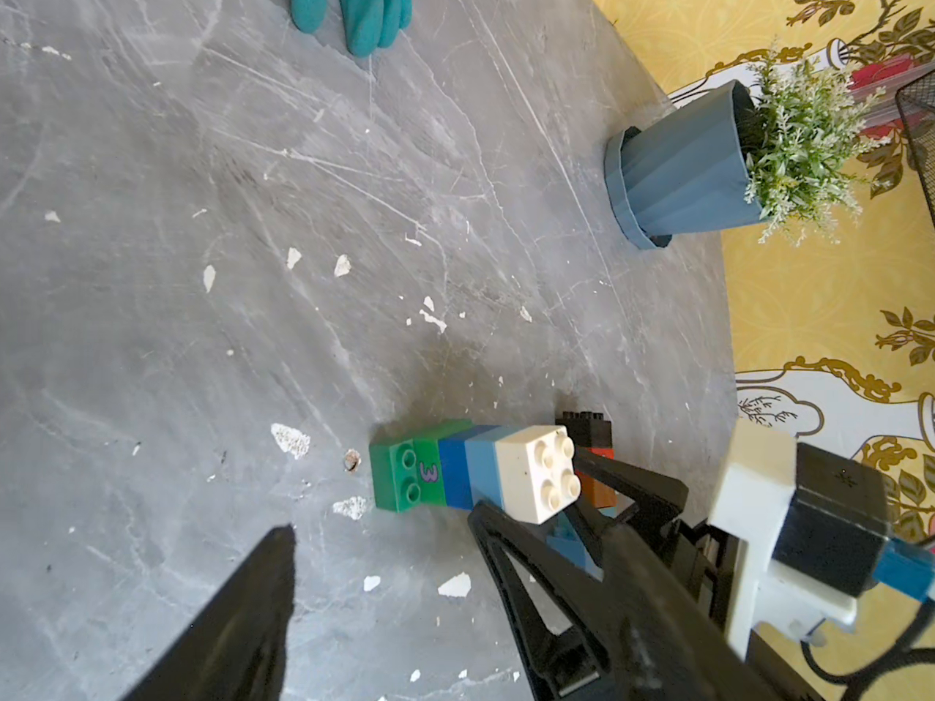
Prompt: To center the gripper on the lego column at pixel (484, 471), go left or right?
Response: right

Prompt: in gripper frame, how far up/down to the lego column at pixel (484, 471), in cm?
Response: 9.2 down

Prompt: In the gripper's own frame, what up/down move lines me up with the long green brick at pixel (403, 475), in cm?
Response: 11.3 down

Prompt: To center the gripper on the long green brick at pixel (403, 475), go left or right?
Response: left

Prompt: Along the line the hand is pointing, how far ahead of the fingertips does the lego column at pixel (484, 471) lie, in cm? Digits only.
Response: 10.5

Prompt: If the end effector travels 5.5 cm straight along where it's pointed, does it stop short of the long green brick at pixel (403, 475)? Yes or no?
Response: yes

